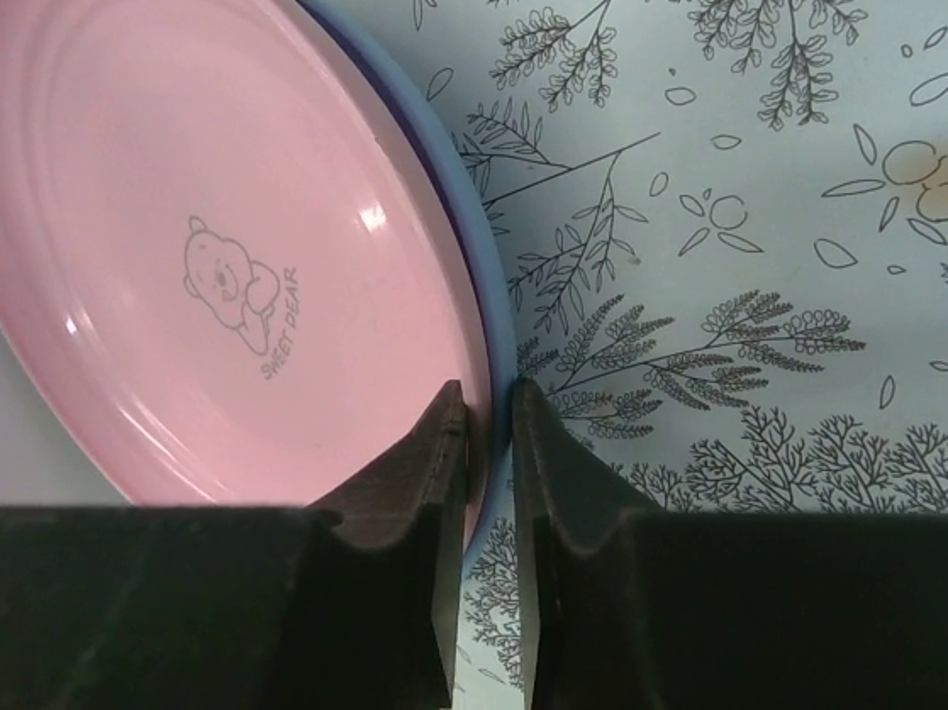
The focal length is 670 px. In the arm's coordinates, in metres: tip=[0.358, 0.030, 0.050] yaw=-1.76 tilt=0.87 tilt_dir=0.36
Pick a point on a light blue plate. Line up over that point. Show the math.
Light blue plate: at (416, 117)
Going straight down, the gripper lands at: (566, 362)
Error right in the picture ≈ -0.002 m
Error up in the picture ≈ 0.059 m
Picture right, in the arm's axes = (cos(yaw), sin(yaw)) = (cos(-1.76), sin(-1.76)) = (-0.188, -0.982)
Picture up, in the arm's axes = (-sin(yaw), cos(yaw)) = (0.982, -0.188)
Move = error right × picture right + error up × picture up = -0.002 × (-0.188, -0.982) + 0.059 × (0.982, -0.188) = (0.058, -0.009) m
New position = tip + move = (0.358, 0.030) + (0.058, -0.009) = (0.416, 0.021) m
Length of the move = √(0.058² + (-0.009)²) = 0.059 m
Lined up already (within 0.02 m)? 0.059 ≥ 0.02, so no
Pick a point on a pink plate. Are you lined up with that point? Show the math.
Pink plate: at (204, 231)
Going straight down, the gripper lands at: (566, 362)
Error right in the picture ≈ -0.092 m
Error up in the picture ≈ 0.035 m
Picture right, in the arm's axes = (cos(yaw), sin(yaw)) = (cos(-1.76), sin(-1.76)) = (-0.188, -0.982)
Picture up, in the arm's axes = (-sin(yaw), cos(yaw)) = (0.982, -0.188)
Move = error right × picture right + error up × picture up = -0.092 × (-0.188, -0.982) + 0.035 × (0.982, -0.188) = (0.052, 0.084) m
New position = tip + move = (0.358, 0.030) + (0.052, 0.084) = (0.410, 0.114) m
Length of the move = √(0.052² + 0.084²) = 0.099 m
Lined up (within 0.02 m)? 0.099 ≥ 0.02, so no
